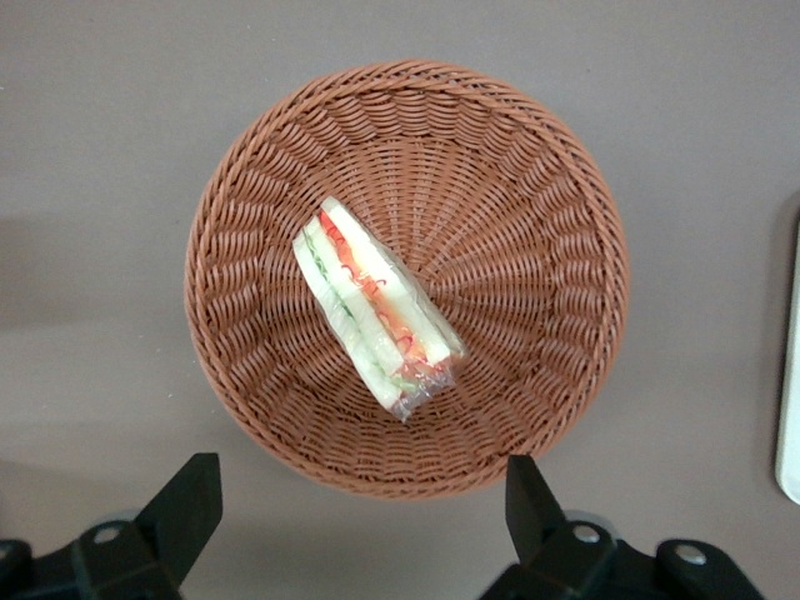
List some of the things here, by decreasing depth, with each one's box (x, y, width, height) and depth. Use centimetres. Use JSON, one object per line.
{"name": "brown wicker basket", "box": [185, 61, 444, 438], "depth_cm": 35.1}
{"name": "wrapped sandwich", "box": [292, 196, 174, 225], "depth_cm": 25.9}

